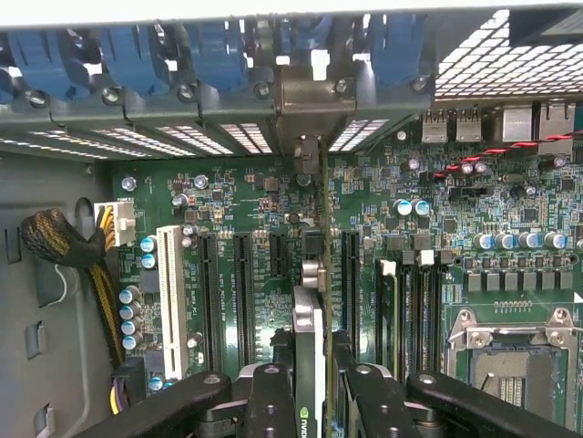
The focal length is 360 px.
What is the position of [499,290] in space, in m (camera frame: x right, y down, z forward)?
(0.122, 0.039, 0.208)

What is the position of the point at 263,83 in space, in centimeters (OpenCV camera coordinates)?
(-0.7, -3.7, 9.5)

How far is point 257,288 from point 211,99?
5.30 inches

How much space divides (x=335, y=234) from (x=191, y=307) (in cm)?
9.5

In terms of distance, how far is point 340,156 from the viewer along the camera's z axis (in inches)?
8.04

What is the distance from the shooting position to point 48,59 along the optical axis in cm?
8.1

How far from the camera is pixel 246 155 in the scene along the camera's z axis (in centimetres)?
20.0

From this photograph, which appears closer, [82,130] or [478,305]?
[82,130]

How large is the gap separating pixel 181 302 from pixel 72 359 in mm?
59

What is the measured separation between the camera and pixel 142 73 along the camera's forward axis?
3.29 inches

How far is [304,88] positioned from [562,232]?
0.193 metres

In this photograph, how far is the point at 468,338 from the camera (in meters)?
0.207

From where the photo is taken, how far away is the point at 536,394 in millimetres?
212

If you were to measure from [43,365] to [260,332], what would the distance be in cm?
10.7

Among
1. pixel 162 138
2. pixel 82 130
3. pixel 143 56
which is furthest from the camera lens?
pixel 162 138

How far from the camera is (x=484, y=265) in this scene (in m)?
0.207

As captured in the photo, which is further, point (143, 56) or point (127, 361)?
point (127, 361)

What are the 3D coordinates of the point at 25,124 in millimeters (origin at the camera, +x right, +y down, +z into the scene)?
(-75, -28, 100)

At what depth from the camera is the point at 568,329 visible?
206 millimetres

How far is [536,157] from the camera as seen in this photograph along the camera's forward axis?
0.202 meters

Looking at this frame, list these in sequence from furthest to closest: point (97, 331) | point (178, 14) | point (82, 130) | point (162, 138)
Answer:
point (97, 331) → point (162, 138) → point (82, 130) → point (178, 14)

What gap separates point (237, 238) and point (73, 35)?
135 millimetres
